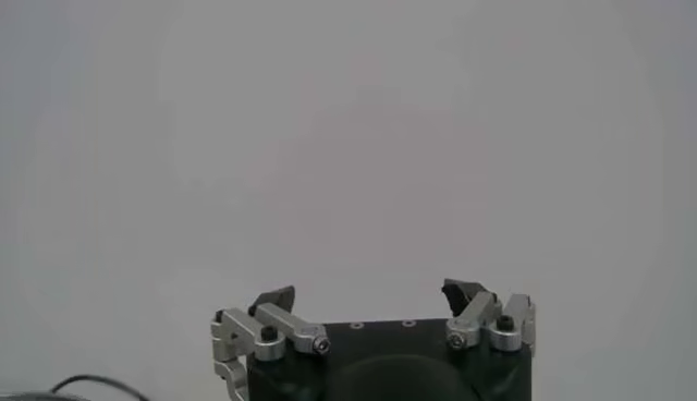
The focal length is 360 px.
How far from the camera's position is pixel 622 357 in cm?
32.2

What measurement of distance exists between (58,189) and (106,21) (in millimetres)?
221

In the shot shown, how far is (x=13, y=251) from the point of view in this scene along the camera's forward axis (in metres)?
0.502

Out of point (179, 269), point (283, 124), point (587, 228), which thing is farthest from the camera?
point (179, 269)

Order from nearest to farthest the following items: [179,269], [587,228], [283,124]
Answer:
[587,228], [283,124], [179,269]

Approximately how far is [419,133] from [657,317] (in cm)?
26.3

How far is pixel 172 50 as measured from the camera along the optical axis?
385mm

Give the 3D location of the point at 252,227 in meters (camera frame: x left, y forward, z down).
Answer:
(0.109, 0.392, 0.024)

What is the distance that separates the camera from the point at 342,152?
34.7 cm

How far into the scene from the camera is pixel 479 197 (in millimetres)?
323

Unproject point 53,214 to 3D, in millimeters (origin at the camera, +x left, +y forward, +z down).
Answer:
(396, 474, 12)

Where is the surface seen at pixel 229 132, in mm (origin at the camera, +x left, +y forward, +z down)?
(130, 381, -76)

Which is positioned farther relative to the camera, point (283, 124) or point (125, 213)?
point (125, 213)

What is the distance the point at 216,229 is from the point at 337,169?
0.162 meters

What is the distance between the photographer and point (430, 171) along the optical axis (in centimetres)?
32.8

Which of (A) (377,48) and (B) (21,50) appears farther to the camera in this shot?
(B) (21,50)

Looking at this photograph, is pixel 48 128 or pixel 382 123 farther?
pixel 48 128

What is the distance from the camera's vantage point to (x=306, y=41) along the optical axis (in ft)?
1.114

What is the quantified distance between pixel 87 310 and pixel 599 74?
25.51 inches

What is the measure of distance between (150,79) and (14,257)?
34.6 cm

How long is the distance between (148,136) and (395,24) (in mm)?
299

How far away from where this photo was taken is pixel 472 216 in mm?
327

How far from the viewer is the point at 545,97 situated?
306mm
